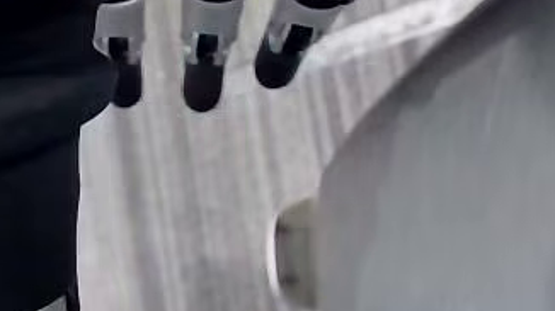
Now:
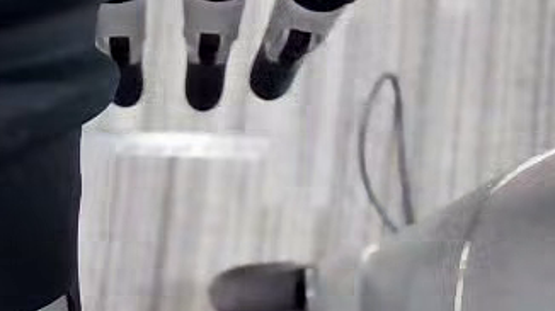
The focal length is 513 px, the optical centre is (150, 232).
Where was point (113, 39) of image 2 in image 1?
on the gripper
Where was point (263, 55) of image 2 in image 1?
on the gripper
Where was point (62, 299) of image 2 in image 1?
on the gripper
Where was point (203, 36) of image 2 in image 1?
on the gripper
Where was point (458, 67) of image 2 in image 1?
out of view
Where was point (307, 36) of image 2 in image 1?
on the gripper
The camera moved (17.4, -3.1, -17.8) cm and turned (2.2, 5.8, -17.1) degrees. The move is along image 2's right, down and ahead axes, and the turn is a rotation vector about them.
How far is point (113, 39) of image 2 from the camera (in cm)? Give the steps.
Same point in image 1: it moves with the camera, so can't triangulate
Depth: about 13.1 cm
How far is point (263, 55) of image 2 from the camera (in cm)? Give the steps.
Same point in image 1: it moves with the camera, so can't triangulate
Depth: about 16.5 cm
